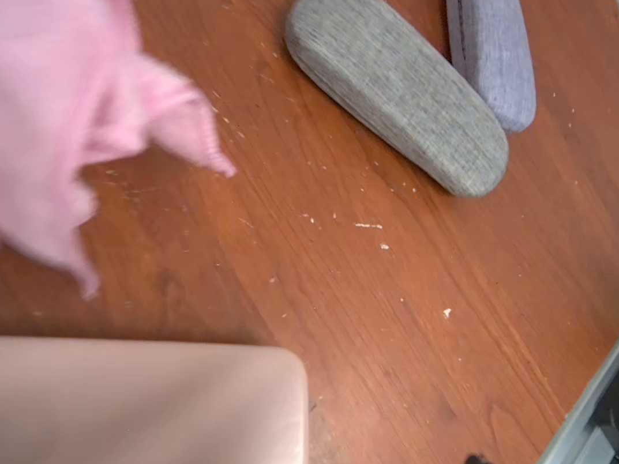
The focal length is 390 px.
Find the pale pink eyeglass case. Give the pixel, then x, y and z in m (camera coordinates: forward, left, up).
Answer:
(26, 429), at (0.128, 0.097, -0.064)

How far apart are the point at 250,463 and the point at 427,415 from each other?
11.1cm

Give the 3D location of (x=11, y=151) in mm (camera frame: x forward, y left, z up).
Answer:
(102, 79, 20)

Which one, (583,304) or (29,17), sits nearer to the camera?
(29,17)

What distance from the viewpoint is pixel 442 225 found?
0.835 feet

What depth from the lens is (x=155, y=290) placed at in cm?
17.5

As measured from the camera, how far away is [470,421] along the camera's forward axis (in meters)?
0.225

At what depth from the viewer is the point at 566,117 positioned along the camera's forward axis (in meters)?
0.341

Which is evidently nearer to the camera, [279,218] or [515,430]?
[279,218]

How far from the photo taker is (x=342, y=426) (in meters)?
0.194

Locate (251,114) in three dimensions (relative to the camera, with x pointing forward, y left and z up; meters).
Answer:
(0.219, 0.032, 0.060)

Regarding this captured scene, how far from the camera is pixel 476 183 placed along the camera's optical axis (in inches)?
9.64

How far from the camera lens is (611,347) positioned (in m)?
0.290

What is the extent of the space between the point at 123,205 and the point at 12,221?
2.59 inches

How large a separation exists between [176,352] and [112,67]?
0.101 metres

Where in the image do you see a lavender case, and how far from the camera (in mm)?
(490,17), 277 mm

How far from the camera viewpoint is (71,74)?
0.325 feet

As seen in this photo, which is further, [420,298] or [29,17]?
[420,298]

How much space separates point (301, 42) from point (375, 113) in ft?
0.182
